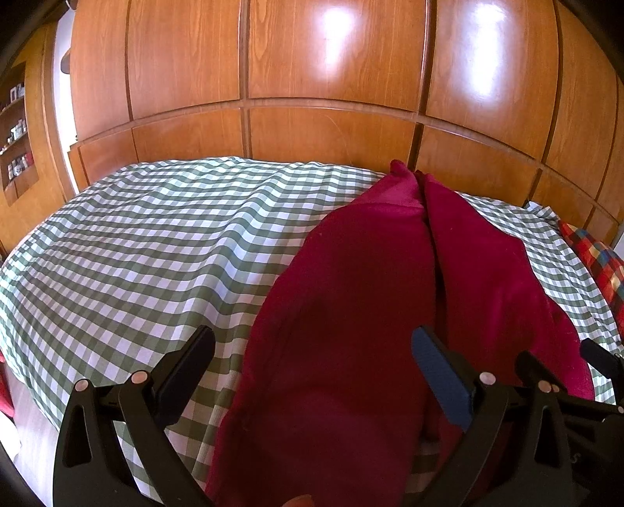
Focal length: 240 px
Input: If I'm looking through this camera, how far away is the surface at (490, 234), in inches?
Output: 9.2
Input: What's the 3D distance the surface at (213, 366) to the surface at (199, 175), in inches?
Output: 15.9
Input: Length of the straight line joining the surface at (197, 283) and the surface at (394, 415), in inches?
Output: 7.9
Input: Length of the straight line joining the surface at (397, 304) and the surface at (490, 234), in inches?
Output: 6.9
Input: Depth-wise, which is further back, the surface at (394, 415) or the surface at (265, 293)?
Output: surface at (265, 293)
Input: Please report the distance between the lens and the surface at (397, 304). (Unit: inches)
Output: 6.9
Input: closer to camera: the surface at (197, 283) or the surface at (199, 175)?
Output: surface at (197, 283)
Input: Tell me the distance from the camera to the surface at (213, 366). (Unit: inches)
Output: 6.5
